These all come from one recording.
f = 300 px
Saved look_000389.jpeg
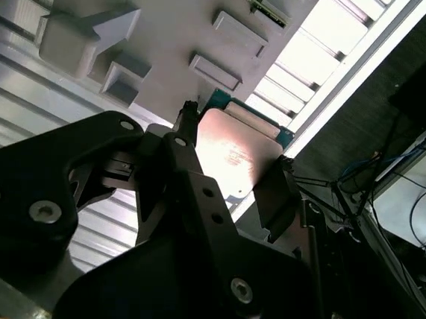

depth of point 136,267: 7 cm.
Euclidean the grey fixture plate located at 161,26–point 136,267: 28 cm.
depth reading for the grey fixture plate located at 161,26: 30 cm.
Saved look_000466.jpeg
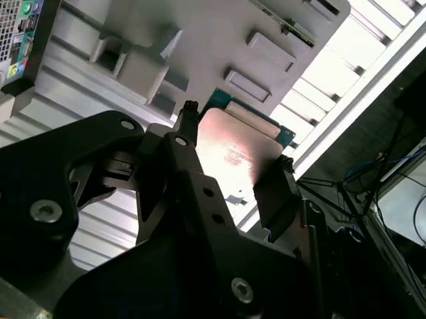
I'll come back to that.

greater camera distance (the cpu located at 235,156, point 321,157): Point 321,157.
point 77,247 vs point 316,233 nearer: Point 316,233.
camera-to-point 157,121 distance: 39 cm.
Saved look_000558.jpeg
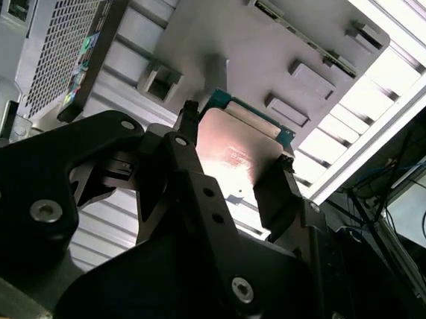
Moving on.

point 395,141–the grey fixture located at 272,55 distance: 126 cm.
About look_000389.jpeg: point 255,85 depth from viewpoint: 33 cm.
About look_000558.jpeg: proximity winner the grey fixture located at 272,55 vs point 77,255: The grey fixture located at 272,55.
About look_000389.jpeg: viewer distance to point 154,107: 34 cm.
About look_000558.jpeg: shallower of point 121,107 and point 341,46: Point 341,46.
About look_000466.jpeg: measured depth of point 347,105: 37 cm.
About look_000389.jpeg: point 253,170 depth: 15 cm.
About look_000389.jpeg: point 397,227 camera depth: 141 cm.
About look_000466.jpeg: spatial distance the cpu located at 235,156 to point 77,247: 48 cm.
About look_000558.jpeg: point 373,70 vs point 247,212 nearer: Point 373,70.
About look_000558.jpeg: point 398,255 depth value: 115 cm.
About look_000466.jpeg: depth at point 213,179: 9 cm.
